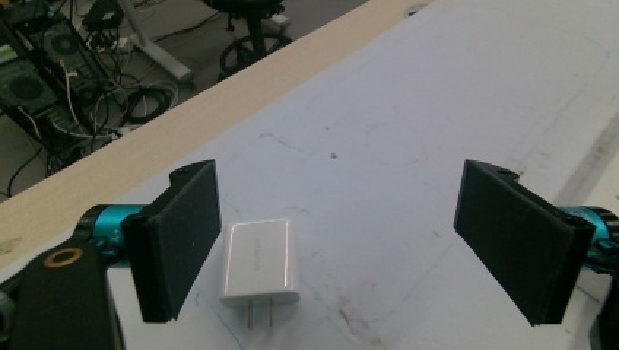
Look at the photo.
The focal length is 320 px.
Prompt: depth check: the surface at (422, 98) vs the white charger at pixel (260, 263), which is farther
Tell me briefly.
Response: Probably the surface at (422, 98).

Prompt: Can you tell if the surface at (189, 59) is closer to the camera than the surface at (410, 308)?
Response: No

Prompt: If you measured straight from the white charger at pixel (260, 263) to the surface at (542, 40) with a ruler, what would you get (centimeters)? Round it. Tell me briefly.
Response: About 40 centimeters, straight-line.

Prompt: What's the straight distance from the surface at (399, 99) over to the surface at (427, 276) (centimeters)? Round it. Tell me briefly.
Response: 17 centimeters

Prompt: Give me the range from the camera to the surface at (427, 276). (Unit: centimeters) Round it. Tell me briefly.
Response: Its depth is about 21 centimeters.

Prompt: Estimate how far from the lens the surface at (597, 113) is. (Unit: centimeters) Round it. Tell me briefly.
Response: The depth is 29 centimeters.

